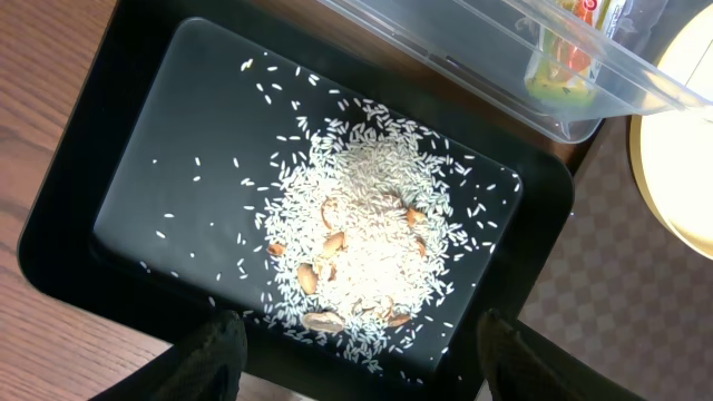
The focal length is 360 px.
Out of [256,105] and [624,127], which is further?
[624,127]

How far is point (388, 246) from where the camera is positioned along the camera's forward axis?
0.238 metres

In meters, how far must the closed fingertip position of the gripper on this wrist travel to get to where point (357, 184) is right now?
0.145

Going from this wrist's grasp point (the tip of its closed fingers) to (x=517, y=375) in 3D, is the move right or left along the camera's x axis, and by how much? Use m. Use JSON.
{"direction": "right", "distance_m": 0.034}

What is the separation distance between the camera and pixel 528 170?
0.236 meters

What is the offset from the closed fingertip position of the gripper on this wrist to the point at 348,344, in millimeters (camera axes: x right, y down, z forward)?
(-7, 64, 152)

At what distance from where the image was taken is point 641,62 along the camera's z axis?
0.137 m

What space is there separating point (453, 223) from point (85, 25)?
0.863 feet

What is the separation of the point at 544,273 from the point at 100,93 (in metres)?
0.297

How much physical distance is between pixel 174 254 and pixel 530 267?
0.225 m

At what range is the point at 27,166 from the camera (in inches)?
8.81

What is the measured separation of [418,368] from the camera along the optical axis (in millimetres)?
253

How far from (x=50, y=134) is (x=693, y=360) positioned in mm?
474

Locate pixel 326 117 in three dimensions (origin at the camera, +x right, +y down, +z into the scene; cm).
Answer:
(-2.1, -5.3, 23.1)

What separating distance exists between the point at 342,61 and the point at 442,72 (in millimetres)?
66

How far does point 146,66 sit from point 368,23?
13.6 cm

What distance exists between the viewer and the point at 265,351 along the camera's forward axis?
0.749ft

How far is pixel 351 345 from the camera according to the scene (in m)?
0.247

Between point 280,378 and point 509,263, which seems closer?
point 280,378

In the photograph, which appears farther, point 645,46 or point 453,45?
point 645,46

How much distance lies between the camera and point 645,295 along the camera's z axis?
261 millimetres

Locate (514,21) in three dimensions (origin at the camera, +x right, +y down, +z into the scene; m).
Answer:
(0.064, -0.074, 0.149)

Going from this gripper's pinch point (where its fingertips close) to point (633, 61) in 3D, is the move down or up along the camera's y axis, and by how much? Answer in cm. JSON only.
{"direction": "up", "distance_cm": 8.7}

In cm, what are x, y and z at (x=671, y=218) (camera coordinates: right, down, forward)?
(22.0, 1.2, 25.2)

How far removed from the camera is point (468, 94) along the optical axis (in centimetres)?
23.6
